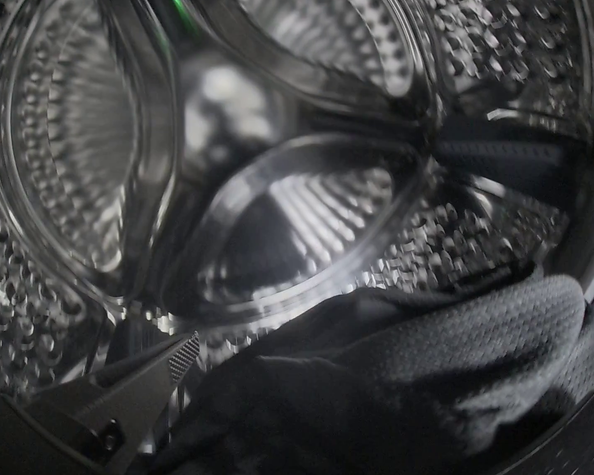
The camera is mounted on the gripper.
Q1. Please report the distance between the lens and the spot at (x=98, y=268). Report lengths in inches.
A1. 6.9 in

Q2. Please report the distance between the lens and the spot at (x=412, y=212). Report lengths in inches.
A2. 10.5 in

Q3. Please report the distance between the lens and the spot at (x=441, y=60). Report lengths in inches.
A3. 6.8 in

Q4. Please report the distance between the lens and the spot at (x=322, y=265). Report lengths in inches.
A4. 11.7 in

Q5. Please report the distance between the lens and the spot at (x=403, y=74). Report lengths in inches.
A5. 7.6 in

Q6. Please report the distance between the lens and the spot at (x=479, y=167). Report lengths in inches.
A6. 6.6 in

